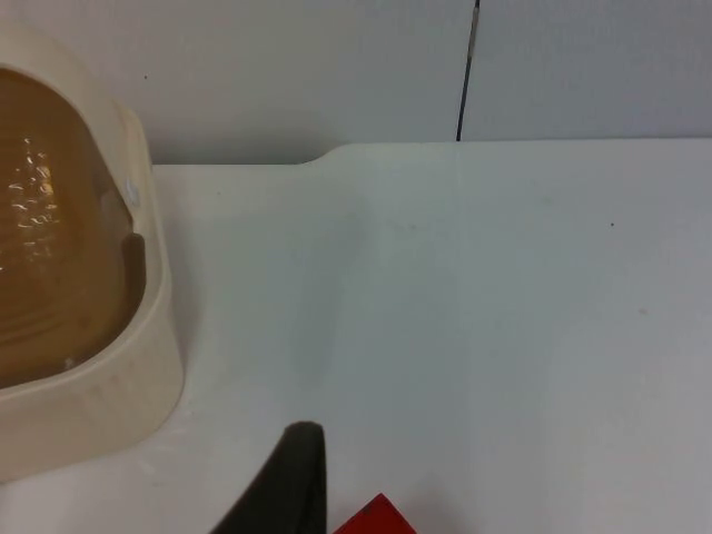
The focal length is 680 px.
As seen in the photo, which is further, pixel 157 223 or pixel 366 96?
pixel 366 96

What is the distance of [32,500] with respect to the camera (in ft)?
1.539

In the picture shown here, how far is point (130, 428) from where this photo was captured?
0.469 meters

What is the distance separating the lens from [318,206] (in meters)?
0.633

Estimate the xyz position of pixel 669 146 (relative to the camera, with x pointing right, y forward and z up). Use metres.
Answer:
(0.310, 0.675, 0.138)

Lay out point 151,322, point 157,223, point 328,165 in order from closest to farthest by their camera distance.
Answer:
point 151,322, point 157,223, point 328,165

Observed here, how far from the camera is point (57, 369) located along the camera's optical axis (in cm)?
37.9

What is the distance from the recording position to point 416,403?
0.508 metres

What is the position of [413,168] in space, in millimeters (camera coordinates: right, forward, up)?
(57, 662, 115)

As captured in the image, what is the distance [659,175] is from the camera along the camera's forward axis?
651 mm

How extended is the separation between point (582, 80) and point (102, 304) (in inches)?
18.49

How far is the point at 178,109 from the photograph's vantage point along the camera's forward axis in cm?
65.3

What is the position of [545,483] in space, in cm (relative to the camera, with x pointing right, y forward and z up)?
(13.1, 47.0, -13.6)

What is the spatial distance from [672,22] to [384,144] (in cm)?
27.3

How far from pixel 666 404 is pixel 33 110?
463 millimetres

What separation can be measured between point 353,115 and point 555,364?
0.307 m

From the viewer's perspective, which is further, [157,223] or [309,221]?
[309,221]

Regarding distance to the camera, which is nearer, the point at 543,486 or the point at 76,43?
the point at 543,486

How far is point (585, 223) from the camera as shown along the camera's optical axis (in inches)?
24.20

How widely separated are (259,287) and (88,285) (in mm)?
206

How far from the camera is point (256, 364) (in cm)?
53.1

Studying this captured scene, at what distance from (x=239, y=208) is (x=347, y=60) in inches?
6.53

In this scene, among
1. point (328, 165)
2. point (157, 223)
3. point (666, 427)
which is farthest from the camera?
point (328, 165)
